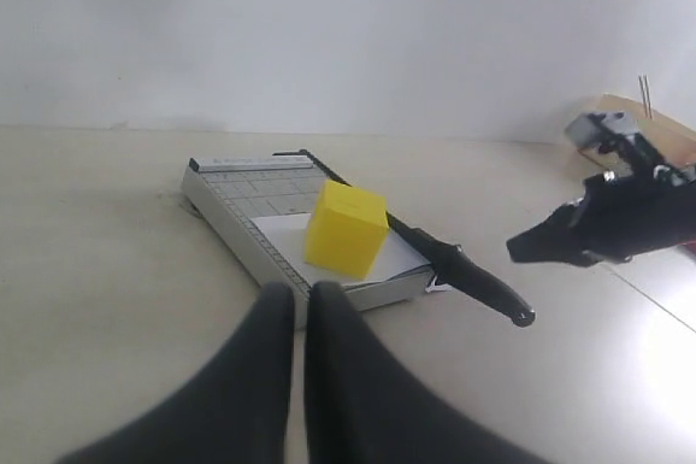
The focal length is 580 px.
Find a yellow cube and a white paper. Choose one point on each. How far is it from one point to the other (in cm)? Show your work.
Yellow cube: at (346, 229), depth ≈ 51.5 cm
White paper: at (288, 229), depth ≈ 56.8 cm
Gap in the image plane ≈ 5.3 cm
Depth gap = 56.8 - 51.5 = 5.3 cm
Total distance = √(gap in the image plane² + depth gap²) = √(5.3² + 5.3²) = 7.5 cm
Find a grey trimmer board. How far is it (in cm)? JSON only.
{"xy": [233, 184], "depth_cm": 61.0}
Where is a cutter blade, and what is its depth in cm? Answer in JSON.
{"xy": [473, 281], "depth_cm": 57.1}
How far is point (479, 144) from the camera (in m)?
1.153
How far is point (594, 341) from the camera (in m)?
0.653
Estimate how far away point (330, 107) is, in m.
0.901
